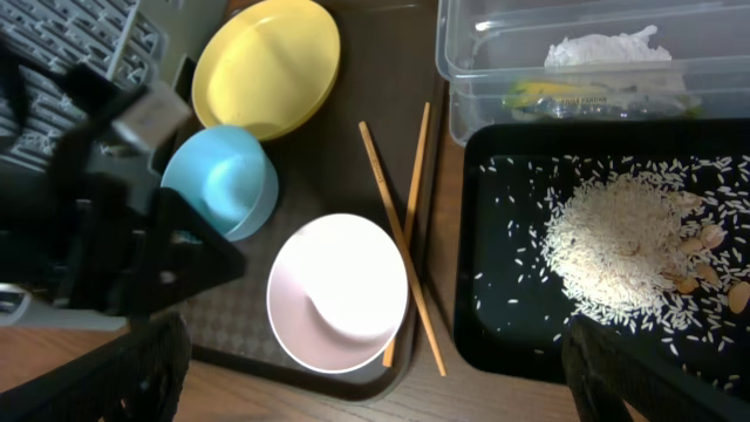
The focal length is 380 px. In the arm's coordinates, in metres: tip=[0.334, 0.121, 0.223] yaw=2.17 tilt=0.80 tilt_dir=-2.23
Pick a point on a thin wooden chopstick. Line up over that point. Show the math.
Thin wooden chopstick: at (441, 368)
Going straight down, the gripper lands at: (454, 341)
Error right in the image ≈ -0.015 m
Error up in the image ≈ -0.020 m
Image right, in the arm's axes = (cos(yaw), sin(yaw)) = (cos(2.17), sin(2.17)) = (-0.564, 0.826)
Image up, in the arm's axes = (-sin(yaw), cos(yaw)) = (-0.826, -0.564)
Move = error right × image right + error up × image up = -0.015 × (-0.564, 0.826) + (-0.020) × (-0.826, -0.564) = (0.025, -0.001) m
New position = tip + move = (0.334, 0.121) + (0.025, -0.001) = (0.359, 0.120) m
Distance to move = √(0.025² + (-0.001)²) = 0.025 m
Lined up before moving (within 0.02 m)? 0.025 ≥ 0.02, so no
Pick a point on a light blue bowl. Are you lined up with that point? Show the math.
Light blue bowl: at (219, 174)
Going straight down, the gripper lands at: (454, 341)
Error right in the image ≈ -0.243 m
Error up in the image ≈ 0.169 m
Image right, in the arm's axes = (cos(yaw), sin(yaw)) = (cos(2.17), sin(2.17)) = (-0.564, 0.826)
Image up, in the arm's axes = (-sin(yaw), cos(yaw)) = (-0.826, -0.564)
Move = error right × image right + error up × image up = -0.243 × (-0.564, 0.826) + 0.169 × (-0.826, -0.564) = (-0.003, -0.296) m
New position = tip + move = (0.334, 0.121) + (-0.003, -0.296) = (0.331, -0.175) m
Distance to move = √((-0.003)² + (-0.296)²) = 0.296 m
Lined up (within 0.02 m)? 0.296 ≥ 0.02, so no
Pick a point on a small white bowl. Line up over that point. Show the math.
Small white bowl: at (336, 298)
Going straight down, the gripper lands at: (454, 341)
Error right in the image ≈ -0.103 m
Error up in the image ≈ 0.035 m
Image right, in the arm's axes = (cos(yaw), sin(yaw)) = (cos(2.17), sin(2.17)) = (-0.564, 0.826)
Image up, in the arm's axes = (-sin(yaw), cos(yaw)) = (-0.826, -0.564)
Move = error right × image right + error up × image up = -0.103 × (-0.564, 0.826) + 0.035 × (-0.826, -0.564) = (0.029, -0.105) m
New position = tip + move = (0.334, 0.121) + (0.029, -0.105) = (0.363, 0.016) m
Distance to move = √(0.029² + (-0.105)²) = 0.109 m
Lined up before moving (within 0.02 m)? 0.109 ≥ 0.02, so no
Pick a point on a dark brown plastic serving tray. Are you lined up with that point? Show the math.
Dark brown plastic serving tray: at (389, 81)
Going straight down, the gripper lands at: (454, 341)
Error right in the image ≈ -0.053 m
Error up in the image ≈ 0.249 m
Image right, in the arm's axes = (cos(yaw), sin(yaw)) = (cos(2.17), sin(2.17)) = (-0.564, 0.826)
Image up, in the arm's axes = (-sin(yaw), cos(yaw)) = (-0.826, -0.564)
Move = error right × image right + error up × image up = -0.053 × (-0.564, 0.826) + 0.249 × (-0.826, -0.564) = (-0.176, -0.184) m
New position = tip + move = (0.334, 0.121) + (-0.176, -0.184) = (0.158, -0.063) m
Distance to move = √((-0.176)² + (-0.184)²) = 0.255 m
Lined up (within 0.02 m)? 0.255 ≥ 0.02, so no
